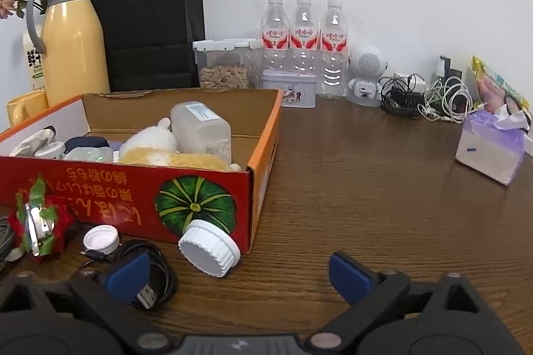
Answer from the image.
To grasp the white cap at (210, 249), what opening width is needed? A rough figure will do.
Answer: About 4 cm.
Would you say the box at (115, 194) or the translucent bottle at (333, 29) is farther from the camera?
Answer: Farther: the translucent bottle
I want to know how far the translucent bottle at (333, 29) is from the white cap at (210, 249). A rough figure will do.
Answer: Straight line: 55 cm.
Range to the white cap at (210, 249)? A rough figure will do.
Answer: I'd say 17 cm.
